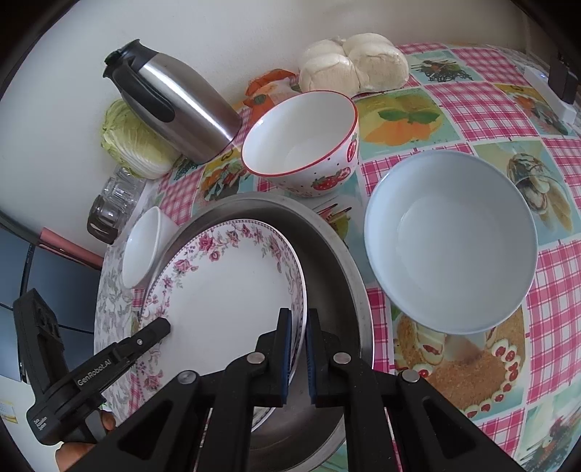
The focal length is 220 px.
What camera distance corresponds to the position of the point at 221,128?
315mm

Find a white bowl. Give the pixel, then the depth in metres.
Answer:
(450,247), 0.121 metres

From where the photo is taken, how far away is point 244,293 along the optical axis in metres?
0.170

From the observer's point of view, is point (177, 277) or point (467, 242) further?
point (177, 277)

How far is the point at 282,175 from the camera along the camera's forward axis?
0.160 meters

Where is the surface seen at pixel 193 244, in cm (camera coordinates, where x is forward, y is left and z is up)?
(19.2, 9.4, 1.1)

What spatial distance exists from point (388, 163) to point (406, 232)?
0.092 meters

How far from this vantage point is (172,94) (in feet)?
0.737

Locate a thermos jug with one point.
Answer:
(182,109)

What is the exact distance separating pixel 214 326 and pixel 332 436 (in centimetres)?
12.3

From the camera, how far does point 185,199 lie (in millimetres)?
329

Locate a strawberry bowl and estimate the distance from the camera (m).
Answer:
[327, 174], 0.168 m

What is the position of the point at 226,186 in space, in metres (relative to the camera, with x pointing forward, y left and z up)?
(0.285, 0.093, 0.094)

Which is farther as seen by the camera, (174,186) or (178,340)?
(174,186)

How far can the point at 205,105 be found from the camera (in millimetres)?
274

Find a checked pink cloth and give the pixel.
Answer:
(483, 109)

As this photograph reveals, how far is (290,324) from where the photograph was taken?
0.341ft

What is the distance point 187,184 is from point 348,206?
298mm

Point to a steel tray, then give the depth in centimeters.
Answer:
[338, 254], 12.3 centimeters

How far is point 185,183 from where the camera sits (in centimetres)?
35.7

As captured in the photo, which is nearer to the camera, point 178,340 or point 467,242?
point 467,242

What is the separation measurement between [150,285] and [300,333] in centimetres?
17.4
